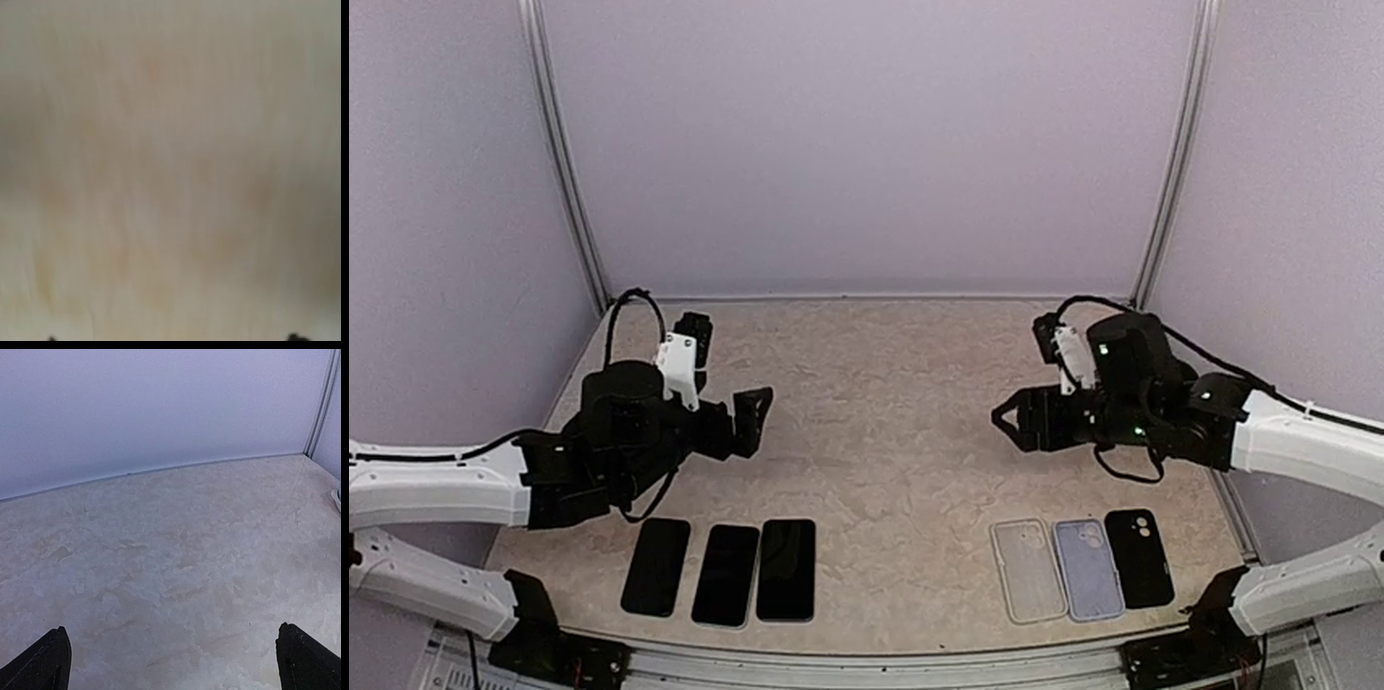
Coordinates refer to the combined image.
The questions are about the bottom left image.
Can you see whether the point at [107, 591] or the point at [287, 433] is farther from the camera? the point at [287, 433]
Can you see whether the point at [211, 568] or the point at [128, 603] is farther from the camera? the point at [211, 568]
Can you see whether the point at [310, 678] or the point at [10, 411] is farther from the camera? the point at [10, 411]
